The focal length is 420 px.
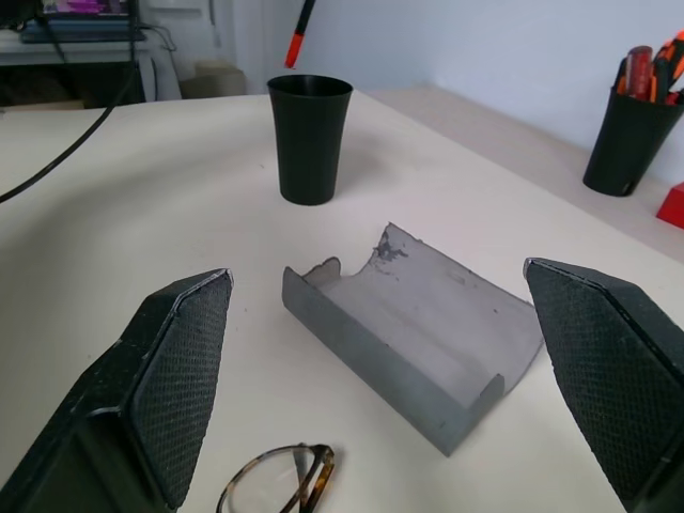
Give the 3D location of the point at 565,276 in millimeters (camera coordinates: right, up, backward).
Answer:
(45, -4, -85)

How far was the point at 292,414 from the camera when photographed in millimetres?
240

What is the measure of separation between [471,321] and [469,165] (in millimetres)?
317

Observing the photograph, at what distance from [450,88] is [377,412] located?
75.7 centimetres

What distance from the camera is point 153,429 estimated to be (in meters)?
0.06

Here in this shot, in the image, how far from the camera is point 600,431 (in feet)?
0.24

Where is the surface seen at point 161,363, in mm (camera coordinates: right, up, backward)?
(-27, -16, -65)

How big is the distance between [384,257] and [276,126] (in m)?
0.16

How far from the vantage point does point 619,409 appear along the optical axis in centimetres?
6.8

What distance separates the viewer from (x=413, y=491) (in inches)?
8.23

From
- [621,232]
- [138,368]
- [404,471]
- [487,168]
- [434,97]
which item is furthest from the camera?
[434,97]

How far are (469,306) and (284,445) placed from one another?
0.16m

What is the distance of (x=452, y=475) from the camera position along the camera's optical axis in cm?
21.7

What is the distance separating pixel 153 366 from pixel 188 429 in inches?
0.69

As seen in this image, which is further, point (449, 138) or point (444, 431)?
point (449, 138)

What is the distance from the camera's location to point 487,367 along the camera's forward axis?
0.28 m

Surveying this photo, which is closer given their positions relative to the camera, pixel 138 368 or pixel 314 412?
pixel 138 368

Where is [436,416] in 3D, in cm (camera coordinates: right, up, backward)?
(5.1, -8.4, -22.3)

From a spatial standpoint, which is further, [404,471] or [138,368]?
[404,471]

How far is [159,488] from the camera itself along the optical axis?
6.4cm

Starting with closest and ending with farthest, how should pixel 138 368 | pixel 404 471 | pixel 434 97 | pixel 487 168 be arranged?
pixel 138 368
pixel 404 471
pixel 487 168
pixel 434 97

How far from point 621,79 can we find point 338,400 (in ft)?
1.58

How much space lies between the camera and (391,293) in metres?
0.33
